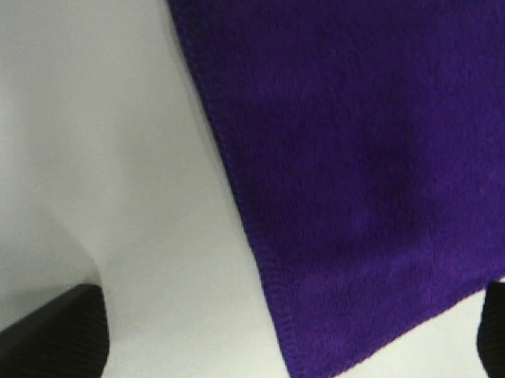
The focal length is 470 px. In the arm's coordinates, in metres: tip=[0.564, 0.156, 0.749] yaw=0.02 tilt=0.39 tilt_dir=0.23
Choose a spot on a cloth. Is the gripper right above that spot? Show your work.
Cloth: pixel (405, 132)
Going straight down, the gripper lands at: (268, 285)
Offset right in the picture ≈ 0.046 m
Offset up in the picture ≈ 0.043 m
Picture right, in the arm's axes = (cos(yaw), sin(yaw)) = (cos(0.02), sin(0.02)) = (1.000, 0.020)
Picture up, in the arm's axes = (-sin(yaw), cos(yaw)) = (-0.020, 1.000)
Move = offset right * picture right + offset up * picture up = 0.046 * (1.000, 0.020) + 0.043 * (-0.020, 1.000) = (0.045, 0.044) m
New position = tip + move = (0.564, 0.156) + (0.045, 0.044) = (0.609, 0.200) m
Distance to move = sqrt(0.045^2 + 0.044^2) = 0.063 m
Lined up (within 0.02 m)? 0.063 >= 0.02, so no
